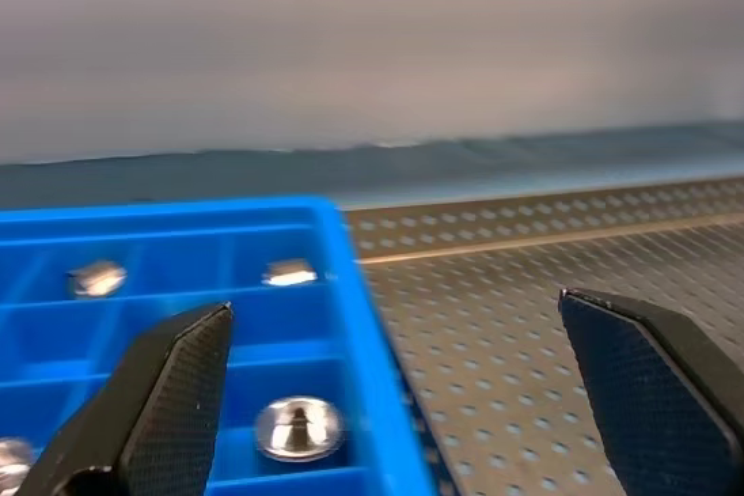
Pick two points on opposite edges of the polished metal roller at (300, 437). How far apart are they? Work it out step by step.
Actual size ≈ 3.1 cm
Opposite edges: (300, 397), (300, 461)
Apparent size = 461 - 397 = 64 px
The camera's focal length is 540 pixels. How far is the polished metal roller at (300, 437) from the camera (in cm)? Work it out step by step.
Depth = focal length * actual size / apparent size = 540 * 3.1 / 64 = 26.2 cm
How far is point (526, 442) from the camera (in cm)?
29.6
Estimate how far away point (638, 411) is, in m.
0.08
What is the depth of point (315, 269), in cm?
33.5
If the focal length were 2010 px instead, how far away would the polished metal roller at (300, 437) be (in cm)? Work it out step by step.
Depth = focal length * actual size / apparent size = 2010 * 3.1 / 64 = 97.4 cm
